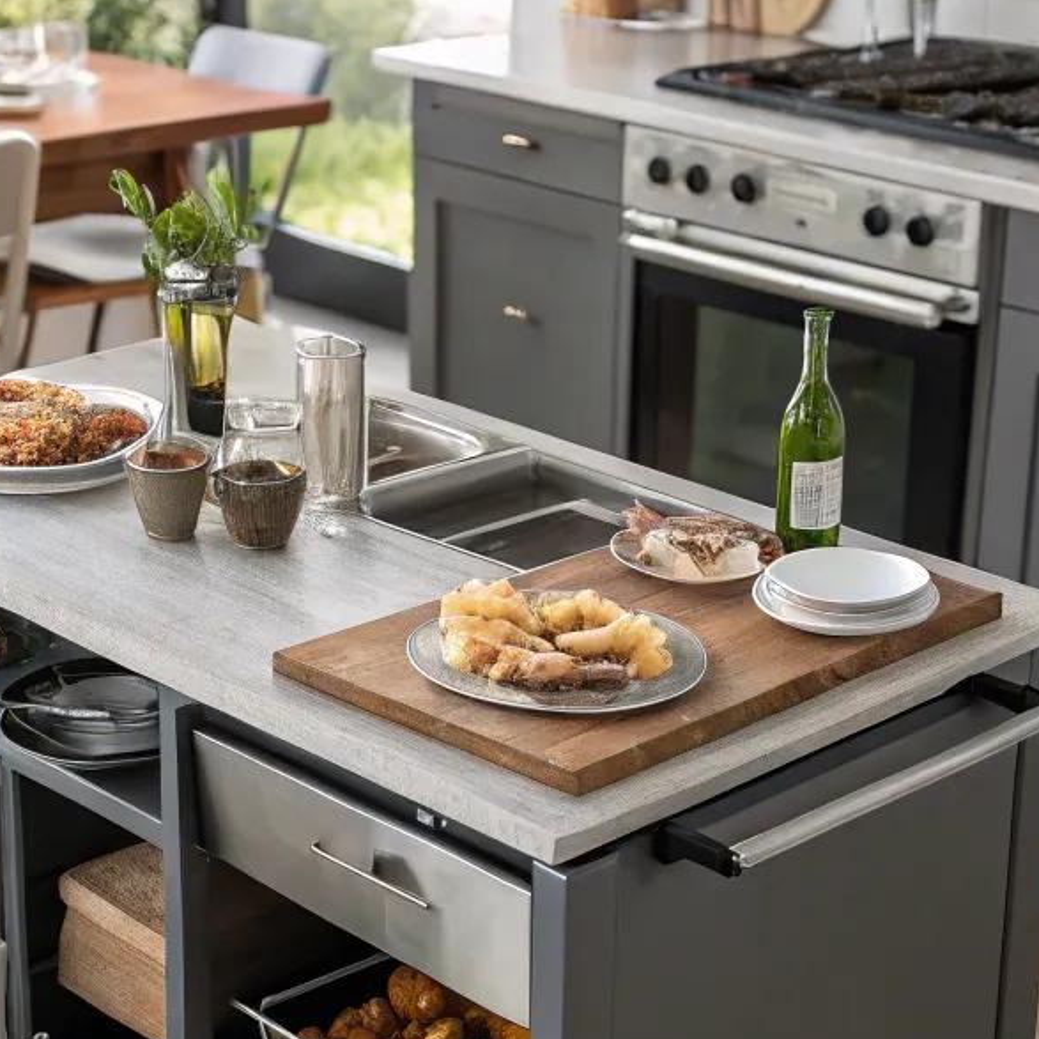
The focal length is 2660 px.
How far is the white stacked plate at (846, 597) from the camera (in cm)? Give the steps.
Endpoints: (752, 591), (938, 591)
Actual span ~ 17.2 cm
Span in pixels = 938 - 752 = 186 px
Depth = focal length * actual span / span in pixels = 2660 * 17.2 / 186 = 246.0 cm
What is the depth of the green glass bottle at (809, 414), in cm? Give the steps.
Endpoints: (815, 305), (808, 549)
Actual span ~ 23.7 cm
Span in pixels = sqrt((815 - 808)**2 + (549 - 305)**2) = 244 px
Depth = focal length * actual span / span in pixels = 2660 * 23.7 / 244 = 258.4 cm
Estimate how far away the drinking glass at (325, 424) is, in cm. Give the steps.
Endpoints: (328, 333), (338, 516)
Actual span ~ 19.3 cm
Span in pixels = sqrt((338 - 328)**2 + (516 - 333)**2) = 183 px
Depth = focal length * actual span / span in pixels = 2660 * 19.3 / 183 = 280.5 cm
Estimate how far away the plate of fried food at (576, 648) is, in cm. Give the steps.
Endpoints: (410, 633), (709, 666)
Actual span ~ 26.2 cm
Span in pixels = sqrt((709 - 410)**2 + (666 - 633)**2) = 301 px
Depth = focal length * actual span / span in pixels = 2660 * 26.2 / 301 = 231.5 cm
